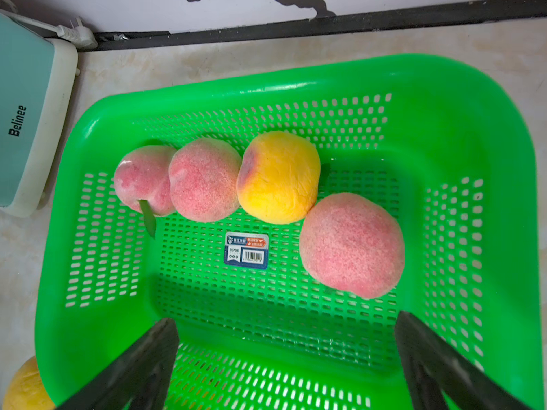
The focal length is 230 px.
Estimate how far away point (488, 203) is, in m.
0.125
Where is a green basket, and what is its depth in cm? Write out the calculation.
Location: (417, 130)
Opposite edges: (48, 234), (536, 231)
Apparent size = sqrt((536 - 48)**2 + (234 - 231)**2) = 488 px
Real size ~ 38.0 cm
Depth = focal length * real size / apparent size = 230 * 38.0 / 488 = 17.9 cm
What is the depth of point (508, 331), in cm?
11.1
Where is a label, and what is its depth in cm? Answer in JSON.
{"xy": [246, 246], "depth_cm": 26.0}
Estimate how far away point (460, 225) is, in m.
0.148
